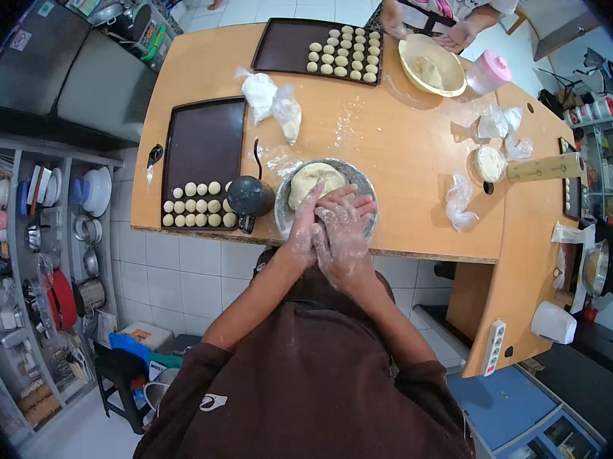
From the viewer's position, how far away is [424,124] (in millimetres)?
567

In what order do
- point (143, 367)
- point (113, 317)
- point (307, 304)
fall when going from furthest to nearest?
1. point (113, 317)
2. point (143, 367)
3. point (307, 304)

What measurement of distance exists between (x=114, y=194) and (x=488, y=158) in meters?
2.08

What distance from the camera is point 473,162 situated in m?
0.57

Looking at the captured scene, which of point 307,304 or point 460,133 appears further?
point 460,133

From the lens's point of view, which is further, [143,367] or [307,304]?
[143,367]

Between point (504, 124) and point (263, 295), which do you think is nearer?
point (263, 295)

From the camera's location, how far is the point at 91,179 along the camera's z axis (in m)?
1.03

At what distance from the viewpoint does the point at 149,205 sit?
1.934 ft

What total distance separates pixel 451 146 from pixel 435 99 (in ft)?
0.50

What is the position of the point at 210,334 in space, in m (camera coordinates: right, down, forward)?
(-0.151, 0.164, 0.322)

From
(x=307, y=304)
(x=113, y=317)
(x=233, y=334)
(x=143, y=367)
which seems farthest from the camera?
(x=113, y=317)

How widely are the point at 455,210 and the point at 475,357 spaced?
1.885 feet

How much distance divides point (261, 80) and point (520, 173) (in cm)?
82.2

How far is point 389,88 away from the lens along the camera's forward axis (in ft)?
1.83

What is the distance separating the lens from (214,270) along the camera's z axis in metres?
1.35

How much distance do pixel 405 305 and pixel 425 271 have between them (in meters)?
0.25

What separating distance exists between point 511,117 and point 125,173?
2181mm

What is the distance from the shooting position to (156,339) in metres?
1.17

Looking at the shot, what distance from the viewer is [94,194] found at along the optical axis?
1056 millimetres

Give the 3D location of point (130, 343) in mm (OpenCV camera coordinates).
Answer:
(-1099, 692, 1030)

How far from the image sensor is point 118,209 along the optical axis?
52.47 inches

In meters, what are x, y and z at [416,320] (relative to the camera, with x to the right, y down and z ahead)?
(0.670, 0.553, 1.251)
